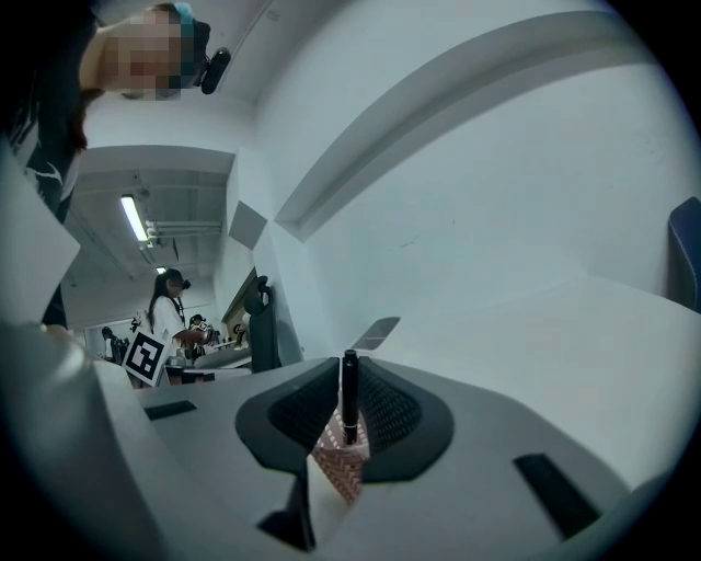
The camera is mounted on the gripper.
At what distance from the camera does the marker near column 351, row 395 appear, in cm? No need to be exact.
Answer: Around 10 cm.
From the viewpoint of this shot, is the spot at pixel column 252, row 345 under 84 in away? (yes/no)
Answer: Yes.
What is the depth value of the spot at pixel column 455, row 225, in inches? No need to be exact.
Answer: Around 18 in.
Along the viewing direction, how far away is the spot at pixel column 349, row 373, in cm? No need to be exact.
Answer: Around 10 cm.
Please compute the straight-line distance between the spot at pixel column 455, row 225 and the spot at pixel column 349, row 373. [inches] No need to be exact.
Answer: Around 21 in.
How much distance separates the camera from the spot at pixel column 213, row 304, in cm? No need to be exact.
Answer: Around 492 cm.
